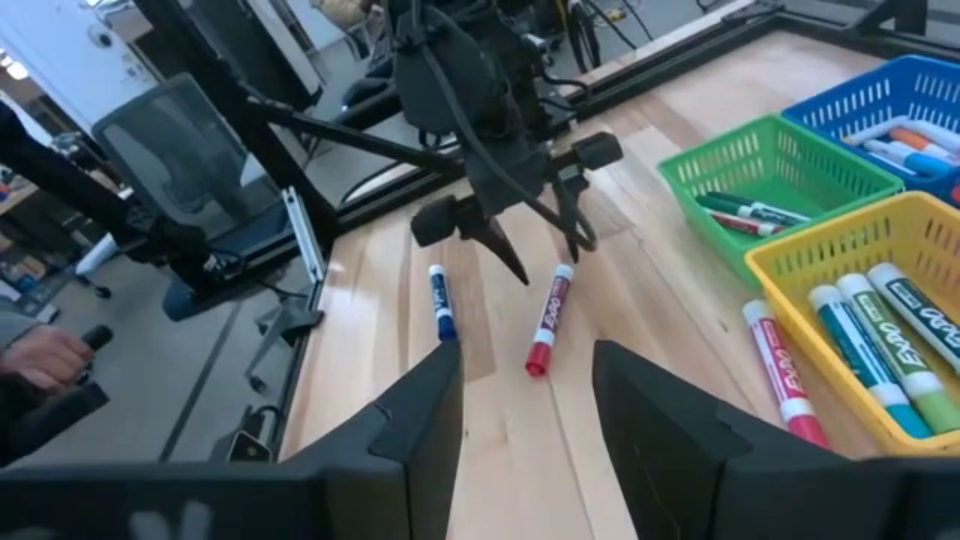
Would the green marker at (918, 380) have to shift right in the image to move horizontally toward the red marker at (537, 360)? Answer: no
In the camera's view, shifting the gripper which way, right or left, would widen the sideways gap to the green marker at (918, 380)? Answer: left
